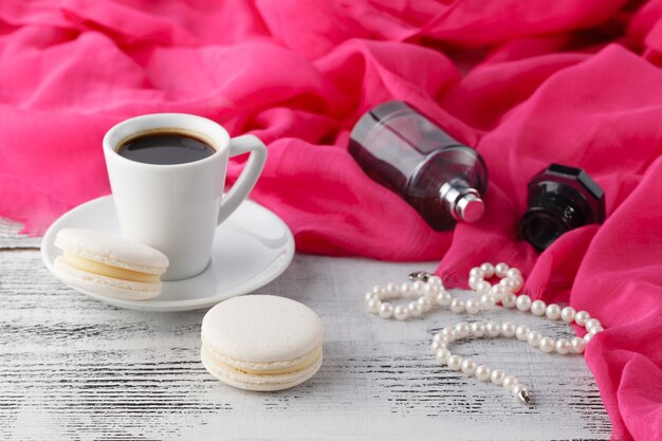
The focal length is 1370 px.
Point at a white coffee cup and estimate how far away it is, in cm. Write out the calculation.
Pixel: (178, 189)
Edges: (163, 278), (203, 117)
Apparent size = √((203 − 163)² + (278 − 117)²) = 166 px
True size ≈ 7.4 cm
Depth = focal length × true size ÷ apparent size = 1370 × 7.4 ÷ 166 = 61.1 cm
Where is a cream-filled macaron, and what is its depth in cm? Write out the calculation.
Pixel: (261, 342)
Edges: (202, 340), (322, 344)
Apparent size = √((322 − 202)² + (344 − 340)²) = 120 px
True size ≈ 5.0 cm
Depth = focal length × true size ÷ apparent size = 1370 × 5.0 ÷ 120 = 57.1 cm
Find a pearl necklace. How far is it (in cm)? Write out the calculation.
Pixel: (481, 329)
Edges: (365, 295), (589, 340)
Apparent size = √((589 − 365)² + (340 − 295)²) = 228 px
True size ≈ 10.6 cm
Depth = focal length × true size ÷ apparent size = 1370 × 10.6 ÷ 228 = 63.7 cm
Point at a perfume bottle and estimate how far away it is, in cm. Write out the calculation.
Pixel: (420, 164)
Edges: (361, 117), (482, 212)
Apparent size = √((482 − 361)² + (212 − 117)²) = 154 px
True size ≈ 7.8 cm
Depth = focal length × true size ÷ apparent size = 1370 × 7.8 ÷ 154 = 69.4 cm
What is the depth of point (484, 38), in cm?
81.7
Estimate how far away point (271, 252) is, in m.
0.65
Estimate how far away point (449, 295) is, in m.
0.64
